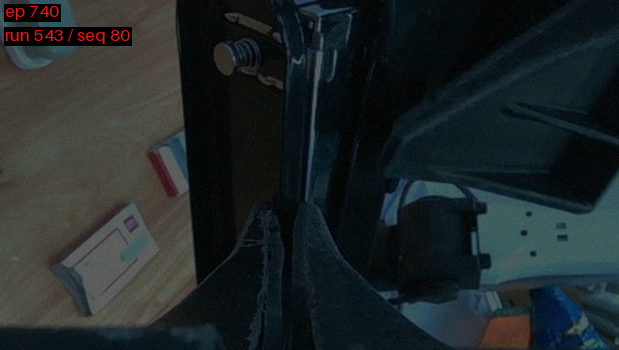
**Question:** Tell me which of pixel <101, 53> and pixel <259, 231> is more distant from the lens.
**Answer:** pixel <101, 53>

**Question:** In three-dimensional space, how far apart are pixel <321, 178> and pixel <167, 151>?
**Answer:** 12.0 in

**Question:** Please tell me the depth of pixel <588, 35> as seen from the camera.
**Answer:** 5.8 in

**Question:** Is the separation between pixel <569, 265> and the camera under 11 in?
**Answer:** no

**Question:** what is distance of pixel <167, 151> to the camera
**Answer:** 17.3 in

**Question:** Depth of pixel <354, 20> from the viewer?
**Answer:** 5.5 in

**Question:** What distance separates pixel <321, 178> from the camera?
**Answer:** 6.0 in

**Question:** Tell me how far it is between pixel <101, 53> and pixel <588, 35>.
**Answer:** 13.7 in

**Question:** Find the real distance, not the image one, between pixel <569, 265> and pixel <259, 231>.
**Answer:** 17.3 in

